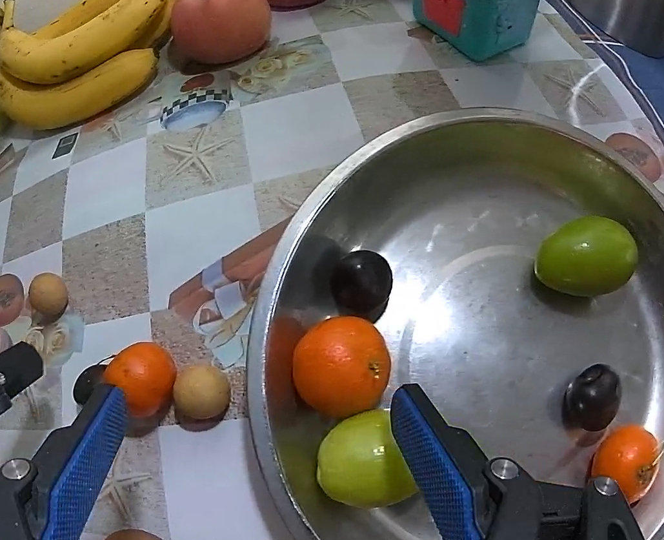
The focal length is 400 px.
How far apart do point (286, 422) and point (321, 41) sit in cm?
24.8

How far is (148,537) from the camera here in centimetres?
15.0

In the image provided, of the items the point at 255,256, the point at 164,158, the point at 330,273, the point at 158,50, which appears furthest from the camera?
the point at 158,50

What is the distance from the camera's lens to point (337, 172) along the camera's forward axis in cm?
17.4

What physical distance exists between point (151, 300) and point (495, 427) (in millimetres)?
185

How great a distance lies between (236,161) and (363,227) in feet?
0.290

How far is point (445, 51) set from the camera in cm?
23.9

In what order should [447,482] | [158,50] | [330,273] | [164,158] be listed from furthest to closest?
[158,50] > [164,158] > [330,273] > [447,482]

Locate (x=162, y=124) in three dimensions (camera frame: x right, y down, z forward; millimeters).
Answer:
(-110, -100, 237)

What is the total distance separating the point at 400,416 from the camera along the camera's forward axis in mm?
111

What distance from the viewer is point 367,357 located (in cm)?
14.5

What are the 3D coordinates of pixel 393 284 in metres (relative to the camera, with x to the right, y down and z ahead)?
(0.029, 0.007, 0.186)

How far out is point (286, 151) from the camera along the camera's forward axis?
0.218 meters

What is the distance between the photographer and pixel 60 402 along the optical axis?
0.179m

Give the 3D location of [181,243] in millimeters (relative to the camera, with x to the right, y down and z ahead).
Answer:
(-81, -15, 204)

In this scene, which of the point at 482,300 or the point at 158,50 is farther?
the point at 158,50

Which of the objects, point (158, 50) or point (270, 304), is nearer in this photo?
point (270, 304)

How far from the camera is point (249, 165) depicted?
8.55 inches

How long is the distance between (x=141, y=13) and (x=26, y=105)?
126 millimetres

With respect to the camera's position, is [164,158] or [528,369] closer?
[528,369]

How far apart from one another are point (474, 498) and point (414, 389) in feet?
0.149

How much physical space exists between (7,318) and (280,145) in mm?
219

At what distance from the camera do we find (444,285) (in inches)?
7.25
